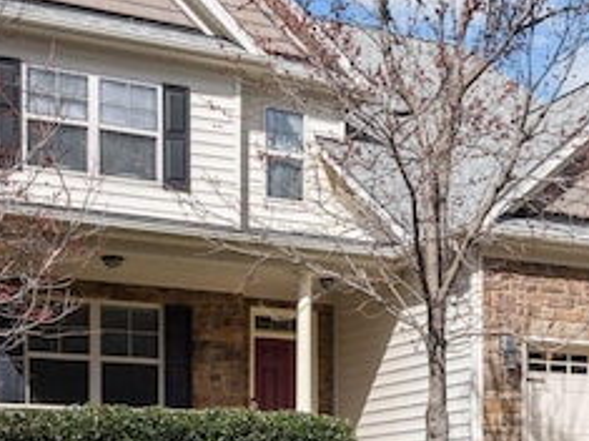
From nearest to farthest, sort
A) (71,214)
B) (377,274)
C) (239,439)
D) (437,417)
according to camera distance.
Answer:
(437,417)
(71,214)
(239,439)
(377,274)

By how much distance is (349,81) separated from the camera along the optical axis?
376 inches

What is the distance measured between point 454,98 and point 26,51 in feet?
25.2

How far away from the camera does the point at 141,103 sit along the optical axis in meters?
15.7

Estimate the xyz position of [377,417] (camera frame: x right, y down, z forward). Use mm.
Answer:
(1058, 2526, 16296)

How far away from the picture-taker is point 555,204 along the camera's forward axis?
48.1ft

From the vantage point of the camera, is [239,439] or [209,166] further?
[209,166]

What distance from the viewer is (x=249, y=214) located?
16.0 meters

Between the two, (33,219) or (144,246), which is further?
(144,246)

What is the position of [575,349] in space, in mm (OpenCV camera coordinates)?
(3364, 1543, 15063)

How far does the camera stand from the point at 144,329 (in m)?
16.4

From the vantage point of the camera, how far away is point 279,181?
53.8 ft

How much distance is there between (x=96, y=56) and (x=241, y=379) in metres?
4.50

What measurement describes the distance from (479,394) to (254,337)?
12.2ft

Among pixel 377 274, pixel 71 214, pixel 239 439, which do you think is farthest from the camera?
pixel 377 274

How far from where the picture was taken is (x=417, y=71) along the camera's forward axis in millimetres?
9020

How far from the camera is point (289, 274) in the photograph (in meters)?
15.7

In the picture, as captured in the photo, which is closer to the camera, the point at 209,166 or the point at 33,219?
the point at 33,219

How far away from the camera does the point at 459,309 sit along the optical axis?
1466 centimetres

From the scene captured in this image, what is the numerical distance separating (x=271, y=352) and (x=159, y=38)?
14.7ft

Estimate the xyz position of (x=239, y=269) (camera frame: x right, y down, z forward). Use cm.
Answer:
(-65, 59, 1547)

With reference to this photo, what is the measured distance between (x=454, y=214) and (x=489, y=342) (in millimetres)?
1812

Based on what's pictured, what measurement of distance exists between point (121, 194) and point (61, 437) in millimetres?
3644
